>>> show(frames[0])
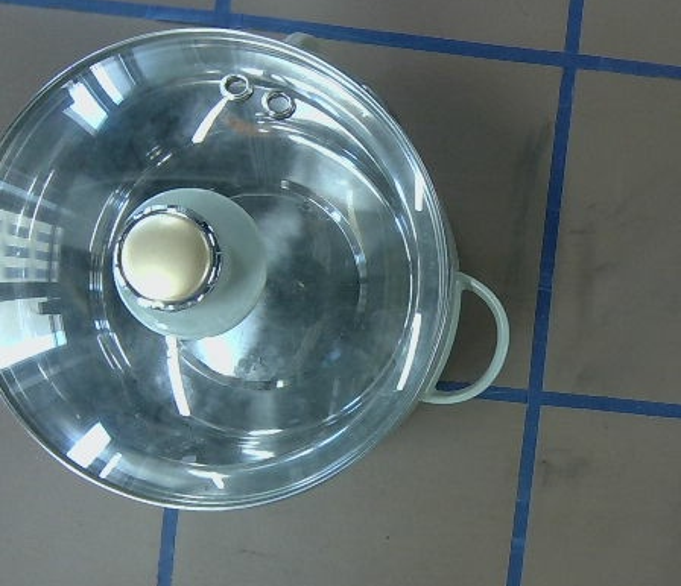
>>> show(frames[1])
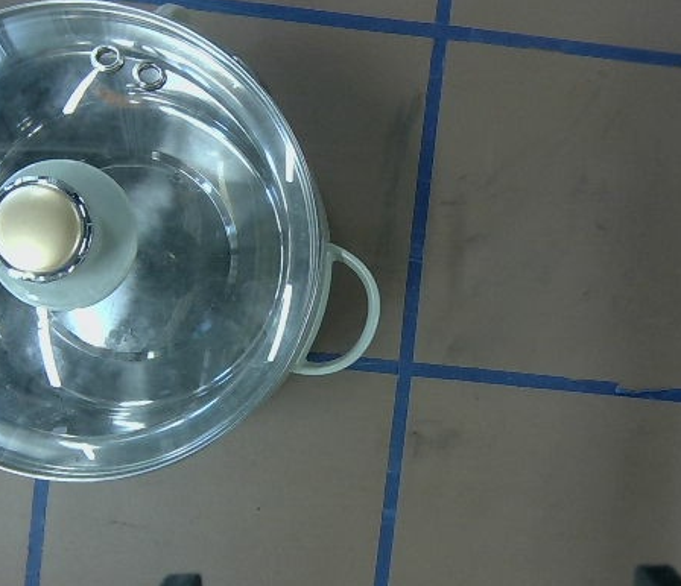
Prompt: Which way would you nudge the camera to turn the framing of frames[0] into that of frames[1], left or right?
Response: right

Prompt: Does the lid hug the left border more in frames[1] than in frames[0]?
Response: yes

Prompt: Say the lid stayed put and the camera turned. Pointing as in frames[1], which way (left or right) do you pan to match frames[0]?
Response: left

